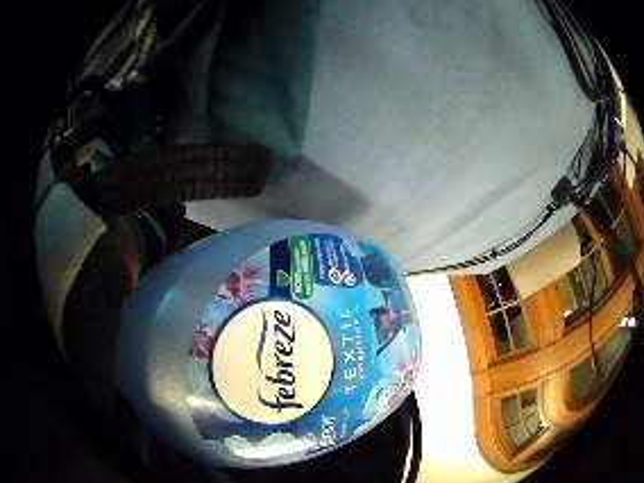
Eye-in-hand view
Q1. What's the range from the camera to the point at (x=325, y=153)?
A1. ~0.088 m

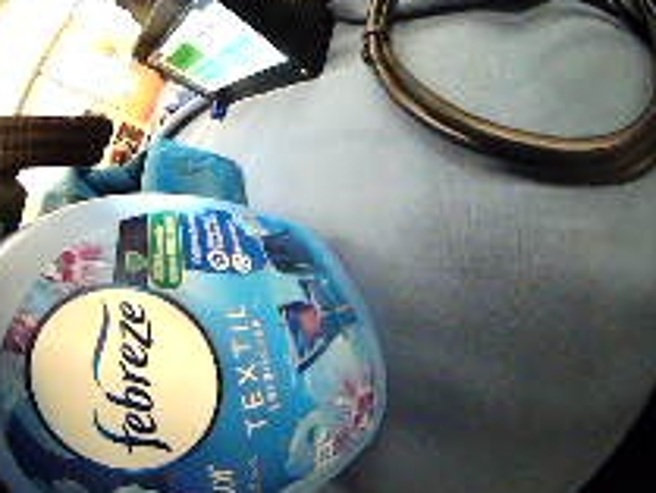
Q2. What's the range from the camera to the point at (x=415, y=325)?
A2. ~0.080 m

